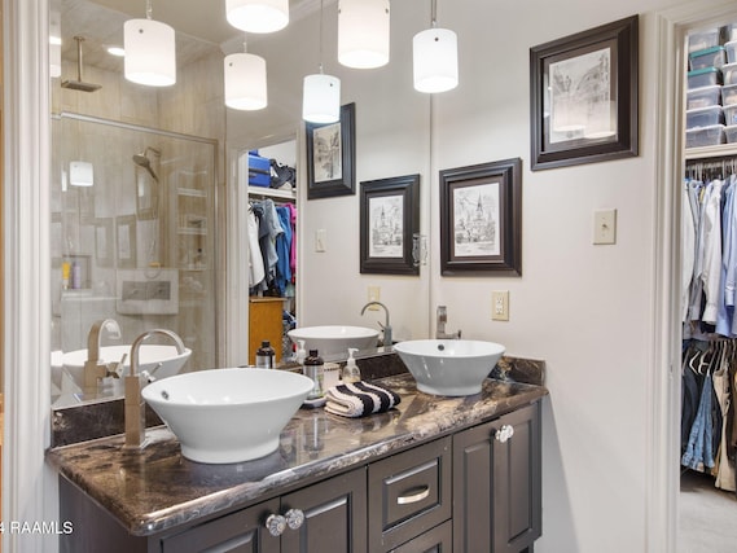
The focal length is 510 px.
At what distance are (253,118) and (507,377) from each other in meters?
1.35

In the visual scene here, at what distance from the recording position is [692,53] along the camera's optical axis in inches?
113

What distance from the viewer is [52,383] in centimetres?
126

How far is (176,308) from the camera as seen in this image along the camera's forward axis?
60.2 inches

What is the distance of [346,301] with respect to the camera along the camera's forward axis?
6.83 feet

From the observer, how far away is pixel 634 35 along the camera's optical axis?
65.3 inches

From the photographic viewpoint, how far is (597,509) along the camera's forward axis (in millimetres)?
1776

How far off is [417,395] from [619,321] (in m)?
0.73

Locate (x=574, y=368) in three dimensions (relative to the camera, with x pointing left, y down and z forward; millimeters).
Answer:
(-742, 331, 1839)

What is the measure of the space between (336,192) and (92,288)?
980mm

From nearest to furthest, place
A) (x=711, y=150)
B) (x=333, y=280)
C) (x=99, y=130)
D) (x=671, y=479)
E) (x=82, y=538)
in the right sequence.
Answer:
1. (x=82, y=538)
2. (x=99, y=130)
3. (x=671, y=479)
4. (x=333, y=280)
5. (x=711, y=150)

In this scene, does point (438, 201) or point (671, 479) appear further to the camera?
point (438, 201)

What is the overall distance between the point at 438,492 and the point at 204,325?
863mm

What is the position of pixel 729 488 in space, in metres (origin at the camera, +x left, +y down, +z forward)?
(-2.02, 1.19, 2.85)

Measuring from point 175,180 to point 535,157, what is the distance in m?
1.27

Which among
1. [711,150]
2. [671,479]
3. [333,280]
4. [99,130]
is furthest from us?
[711,150]

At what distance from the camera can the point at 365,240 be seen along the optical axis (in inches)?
84.8

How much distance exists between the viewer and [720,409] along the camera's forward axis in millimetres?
2880

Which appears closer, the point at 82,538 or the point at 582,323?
the point at 82,538

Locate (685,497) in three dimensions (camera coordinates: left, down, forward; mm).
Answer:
(-1777, 1241, 2856)

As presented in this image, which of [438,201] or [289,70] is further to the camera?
[438,201]

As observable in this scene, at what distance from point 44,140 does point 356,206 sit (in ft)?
3.77

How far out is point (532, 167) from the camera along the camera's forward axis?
1923mm
